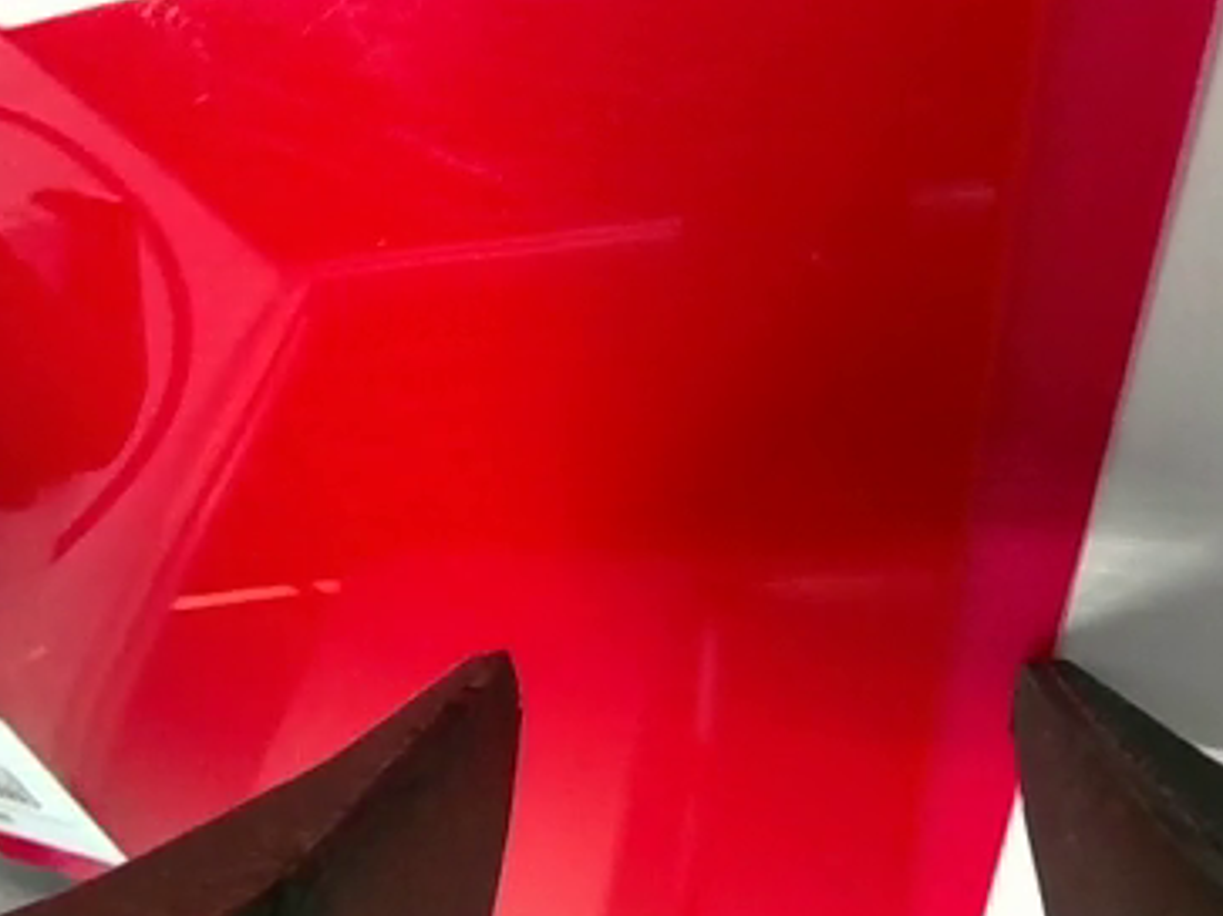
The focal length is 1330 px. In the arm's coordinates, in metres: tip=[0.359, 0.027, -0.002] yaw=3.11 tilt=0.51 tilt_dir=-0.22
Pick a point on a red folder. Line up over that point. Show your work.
Red folder: pixel (537, 277)
Spot straight below the gripper: (826, 612)
Error right in the image ≈ -0.035 m
Error up in the image ≈ 0.036 m
Image right, in the arm's axes = (cos(yaw), sin(yaw)) = (cos(3.11), sin(3.11)) = (-1.000, 0.032)
Image up, in the arm's axes = (-sin(yaw), cos(yaw)) = (-0.032, -1.000)
Move = error right * image right + error up * image up = -0.035 * (-1.000, 0.032) + 0.036 * (-0.032, -1.000) = (0.034, -0.037) m
New position = tip + move = (0.359, 0.027) + (0.034, -0.037) = (0.393, -0.010) m
Distance to move = sqrt(0.034^2 + (-0.037)^2) = 0.050 m
Already lined up (within 0.02 m)? 0.050 >= 0.02, so no
